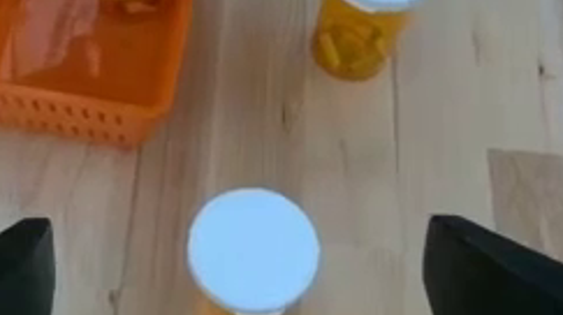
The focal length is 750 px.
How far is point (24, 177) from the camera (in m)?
0.342
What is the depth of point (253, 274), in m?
0.255
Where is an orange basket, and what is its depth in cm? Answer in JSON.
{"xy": [42, 63], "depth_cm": 37.2}
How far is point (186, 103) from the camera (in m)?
0.365
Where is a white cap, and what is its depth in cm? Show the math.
Location: (253, 239)
Opposite edges: (188, 252), (318, 252)
Size in pixels = 318 - 188 = 130 px
Real size ≈ 4.5 cm
Depth = focal length × real size / size in pixels = 750 × 4.5 / 130 = 26.0 cm
